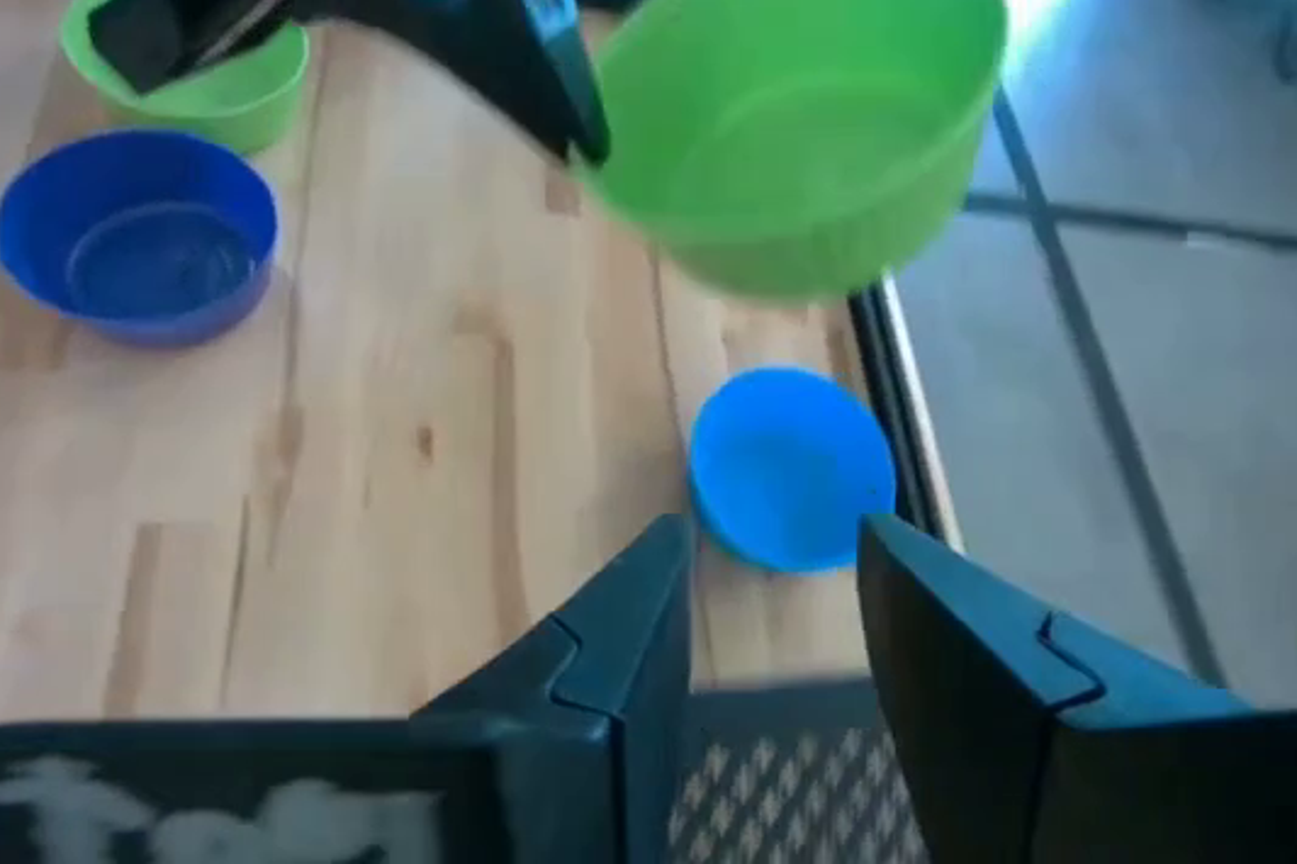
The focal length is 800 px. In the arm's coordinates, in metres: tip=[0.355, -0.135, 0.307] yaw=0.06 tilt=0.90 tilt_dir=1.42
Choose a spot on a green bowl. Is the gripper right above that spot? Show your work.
Green bowl: at (789, 110)
Going straight down, the gripper lands at: (569, 775)
Gap right in the picture ≈ 0.030 m
Gap up in the picture ≈ 0.176 m
Picture right, in the arm's axes = (cos(yaw), sin(yaw)) = (cos(0.06), sin(0.06)) = (0.998, 0.060)
Picture up, in the arm's axes = (-sin(yaw), cos(yaw)) = (-0.060, 0.998)
Move = gap right · picture right + gap up · picture up = 0.030 · (0.998, 0.060) + 0.176 · (-0.060, 0.998) = (0.019, 0.177) m
Goal = tip + move = (0.355, -0.135) + (0.019, 0.177) = (0.374, 0.042) m
Distance to move = √(0.019² + 0.177²) = 0.178 m
Lined up (within 0.02 m)? 0.178 ≥ 0.02, so no
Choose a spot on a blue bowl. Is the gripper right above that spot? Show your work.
Blue bowl: at (789, 466)
Going straight down, the gripper lands at: (569, 775)
Gap right in the picture ≈ 0.116 m
Gap up in the picture ≈ 0.177 m
Picture right, in the arm's axes = (cos(yaw), sin(yaw)) = (cos(0.06), sin(0.06)) = (0.998, 0.060)
Picture up, in the arm's axes = (-sin(yaw), cos(yaw)) = (-0.060, 0.998)
Move = gap right · picture right + gap up · picture up = 0.116 · (0.998, 0.060) + 0.177 · (-0.060, 0.998) = (0.105, 0.184) m
Goal = tip + move = (0.355, -0.135) + (0.105, 0.184) = (0.460, 0.049) m
Distance to move = √(0.105² + 0.184²) = 0.212 m
Lined up (within 0.02 m)? 0.212 ≥ 0.02, so no
